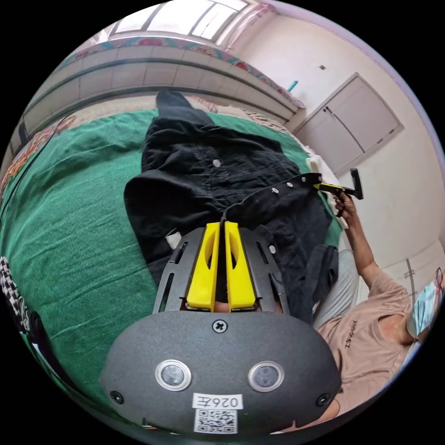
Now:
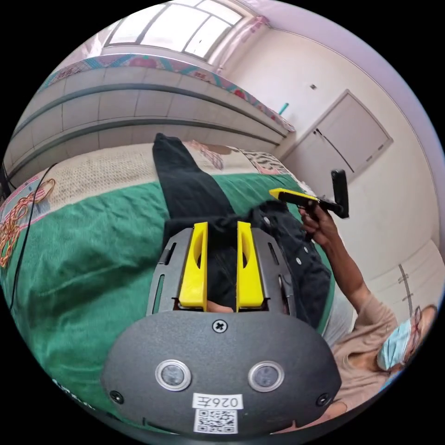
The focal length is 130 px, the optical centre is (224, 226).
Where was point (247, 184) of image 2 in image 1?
[237, 121]
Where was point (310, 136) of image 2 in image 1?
[320, 113]
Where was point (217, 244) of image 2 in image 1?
[193, 136]
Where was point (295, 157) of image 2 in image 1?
[306, 133]
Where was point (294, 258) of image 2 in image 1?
[284, 182]
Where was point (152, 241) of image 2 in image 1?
[141, 132]
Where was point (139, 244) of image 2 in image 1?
[130, 133]
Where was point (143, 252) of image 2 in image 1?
[132, 137]
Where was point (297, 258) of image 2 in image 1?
[287, 183]
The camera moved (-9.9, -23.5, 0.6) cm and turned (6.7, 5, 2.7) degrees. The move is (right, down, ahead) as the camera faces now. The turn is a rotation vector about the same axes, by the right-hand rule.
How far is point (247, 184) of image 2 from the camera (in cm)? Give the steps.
Same point in image 1: (237, 121)
Lens distortion: too large to triangulate
Depth by eye: about 51.5 cm
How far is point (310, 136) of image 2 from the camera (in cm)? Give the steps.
Same point in image 1: (320, 113)
Lens distortion: too large to triangulate
Depth by eye: about 170.1 cm
